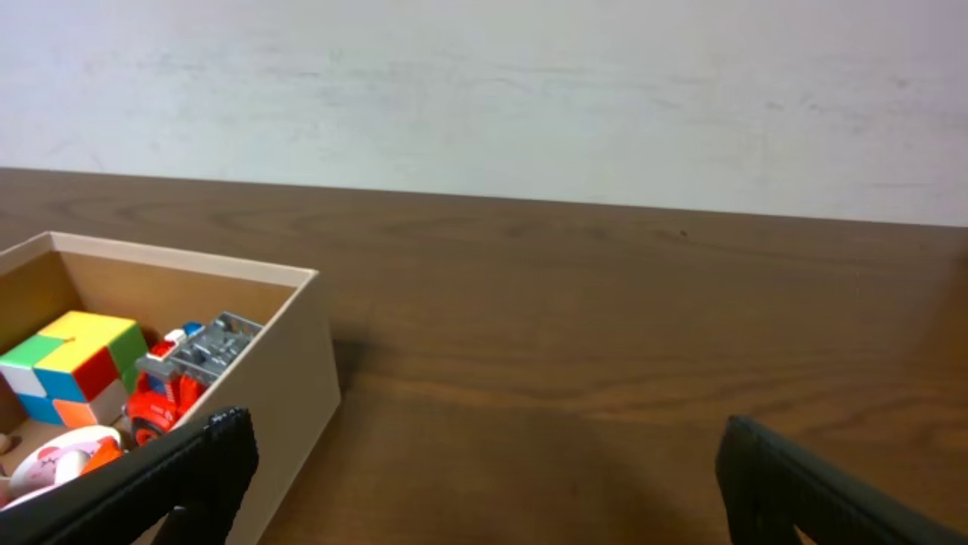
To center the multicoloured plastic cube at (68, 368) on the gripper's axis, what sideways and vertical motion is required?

left by 0.230 meters / down by 0.091 meters

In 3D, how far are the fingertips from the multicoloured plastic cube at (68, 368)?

approx 0.290 meters

